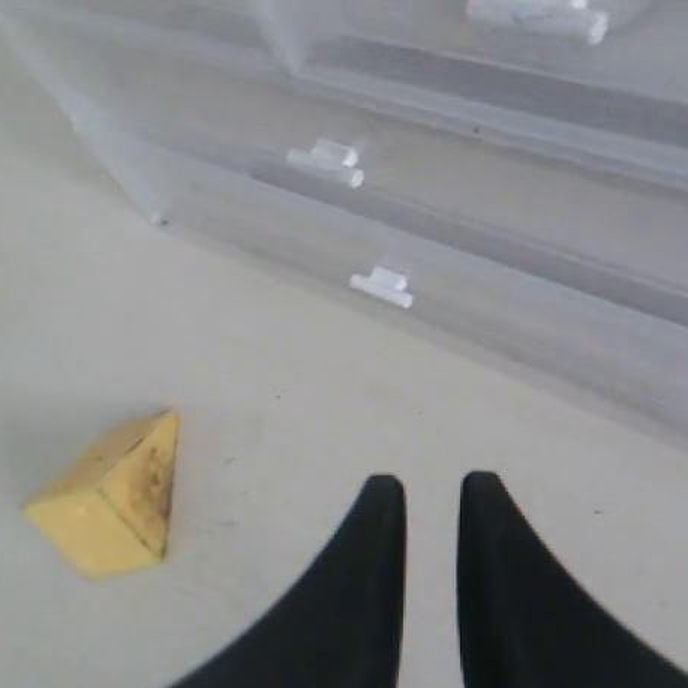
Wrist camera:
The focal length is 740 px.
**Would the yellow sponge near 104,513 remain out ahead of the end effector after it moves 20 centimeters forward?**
No.

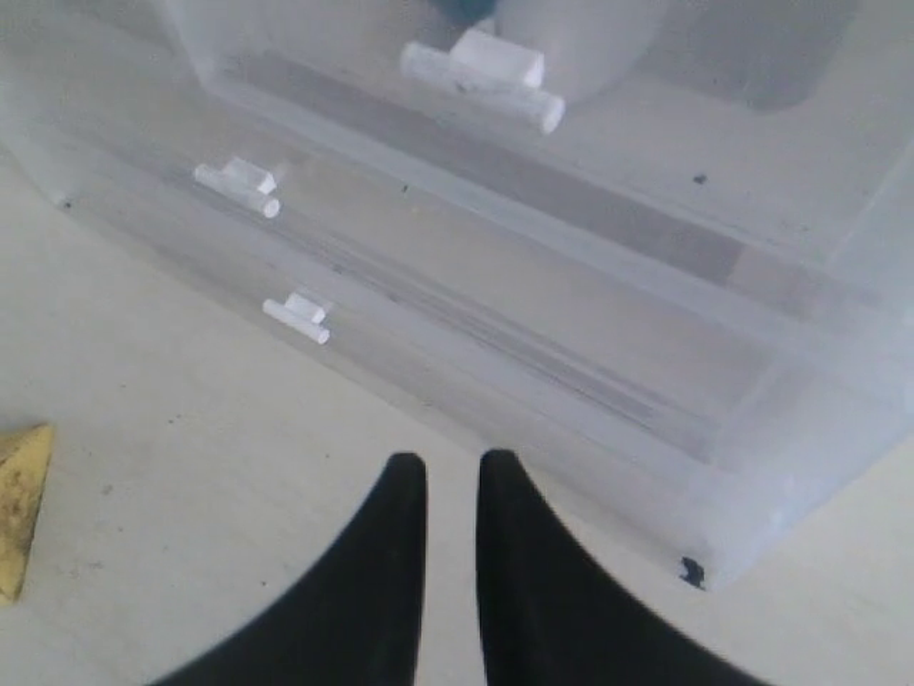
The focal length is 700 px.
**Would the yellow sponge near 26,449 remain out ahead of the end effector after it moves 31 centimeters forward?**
No.

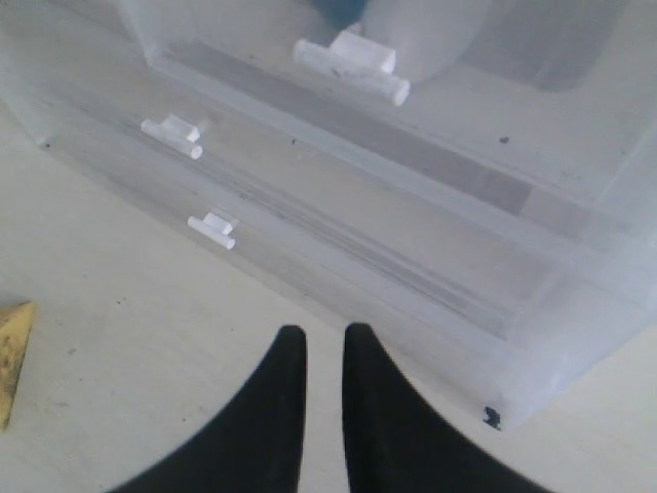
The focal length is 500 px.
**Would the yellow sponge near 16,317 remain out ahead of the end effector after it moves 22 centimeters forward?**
No.

